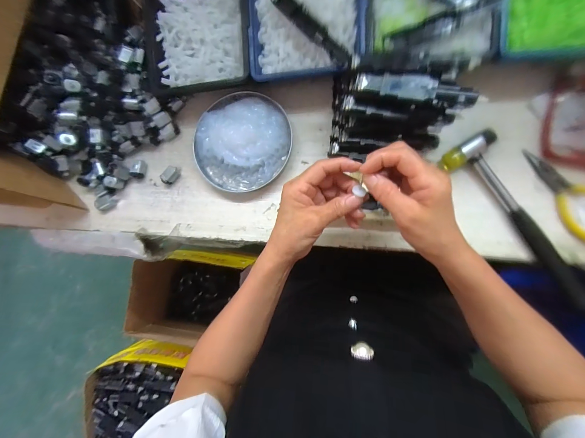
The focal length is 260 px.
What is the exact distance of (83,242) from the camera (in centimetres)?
43.7

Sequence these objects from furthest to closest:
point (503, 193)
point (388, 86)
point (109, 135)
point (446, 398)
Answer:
point (109, 135), point (446, 398), point (503, 193), point (388, 86)

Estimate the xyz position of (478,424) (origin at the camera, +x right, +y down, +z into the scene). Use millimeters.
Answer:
(235, 261, 332)

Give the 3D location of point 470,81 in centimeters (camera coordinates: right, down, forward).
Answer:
(23.1, -17.9, 34.1)

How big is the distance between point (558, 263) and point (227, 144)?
1.452ft

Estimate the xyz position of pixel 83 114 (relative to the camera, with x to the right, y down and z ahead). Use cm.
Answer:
(-29.7, -14.9, 37.3)

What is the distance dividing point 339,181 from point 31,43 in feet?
1.553

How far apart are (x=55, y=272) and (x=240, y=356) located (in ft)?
4.803

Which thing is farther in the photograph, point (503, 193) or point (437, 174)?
point (503, 193)

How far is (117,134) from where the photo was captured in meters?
0.399

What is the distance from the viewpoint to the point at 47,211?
41.6cm

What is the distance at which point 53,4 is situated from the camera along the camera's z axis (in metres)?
0.375

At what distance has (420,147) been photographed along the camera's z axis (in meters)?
0.321

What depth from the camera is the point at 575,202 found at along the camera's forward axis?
316 mm

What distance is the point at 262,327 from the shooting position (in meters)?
0.302

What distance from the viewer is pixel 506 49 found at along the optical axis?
0.300 m

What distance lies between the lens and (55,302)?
127.4 cm

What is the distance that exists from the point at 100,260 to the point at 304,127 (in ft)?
4.143

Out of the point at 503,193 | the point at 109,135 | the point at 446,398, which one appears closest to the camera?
the point at 503,193

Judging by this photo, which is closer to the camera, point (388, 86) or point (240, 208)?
point (388, 86)

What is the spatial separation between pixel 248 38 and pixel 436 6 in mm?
228

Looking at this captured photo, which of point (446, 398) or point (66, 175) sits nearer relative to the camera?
point (446, 398)

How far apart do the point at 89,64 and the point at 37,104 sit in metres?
0.092
